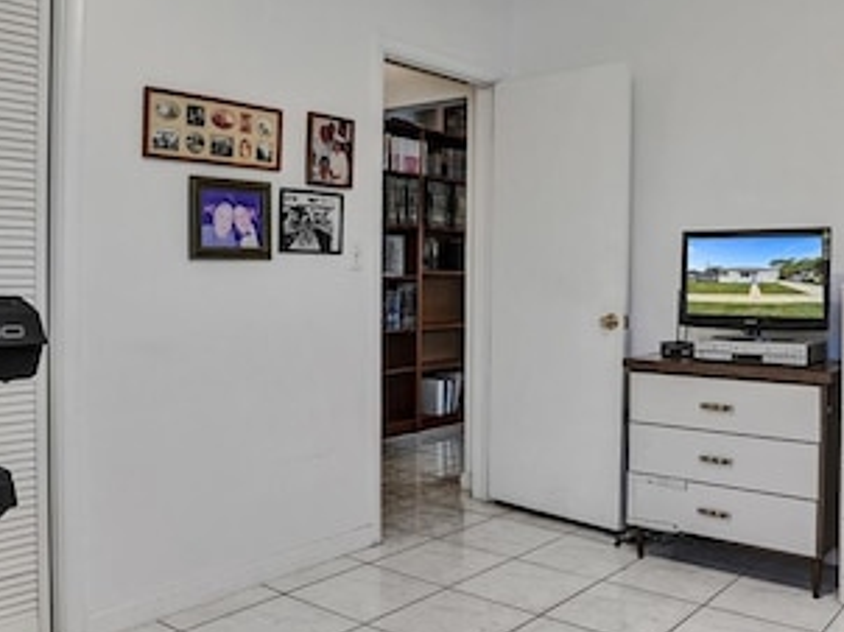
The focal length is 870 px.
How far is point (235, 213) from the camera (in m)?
2.998
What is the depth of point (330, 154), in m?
3.348
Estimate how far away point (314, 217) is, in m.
3.277
